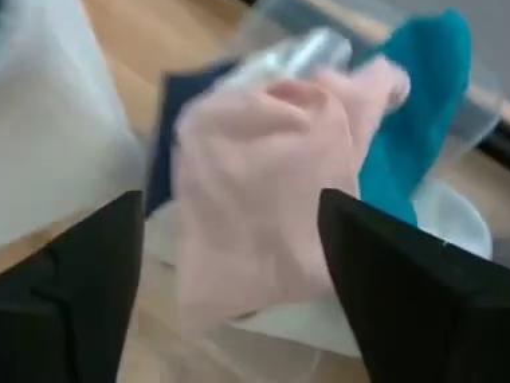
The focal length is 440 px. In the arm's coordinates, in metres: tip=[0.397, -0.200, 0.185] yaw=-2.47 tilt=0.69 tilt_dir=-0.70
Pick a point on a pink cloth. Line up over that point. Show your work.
Pink cloth: at (270, 180)
Where the gripper would land: (254, 242)
Gap right in the image ≈ 0.007 m
Gap up in the image ≈ 0.024 m
Image right, in the arm's axes = (cos(yaw), sin(yaw)) = (cos(-2.47), sin(-2.47)) = (-0.783, -0.622)
Image up, in the arm's axes = (-sin(yaw), cos(yaw)) = (0.622, -0.783)
Move = gap right * image right + gap up * image up = 0.007 * (-0.783, -0.622) + 0.024 * (0.622, -0.783) = (0.009, -0.023) m
Goal = tip + move = (0.397, -0.200) + (0.009, -0.023) = (0.406, -0.223) m
Length of the move = sqrt(0.009^2 + (-0.023)^2) = 0.025 m
Lined up to begin with (within 0.02 m)? 0.025 >= 0.02, so no
